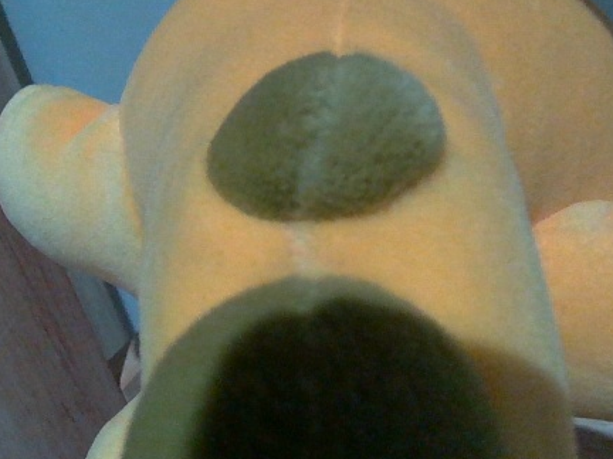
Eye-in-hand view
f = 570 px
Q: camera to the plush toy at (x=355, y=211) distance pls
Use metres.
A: 0.061
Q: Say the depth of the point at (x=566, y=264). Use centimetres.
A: 9.3
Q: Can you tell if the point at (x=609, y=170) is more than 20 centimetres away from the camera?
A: no
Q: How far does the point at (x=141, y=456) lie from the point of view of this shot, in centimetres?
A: 6.0
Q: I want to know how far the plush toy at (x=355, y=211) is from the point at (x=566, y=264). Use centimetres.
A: 4.9
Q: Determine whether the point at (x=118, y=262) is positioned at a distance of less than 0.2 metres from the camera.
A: yes
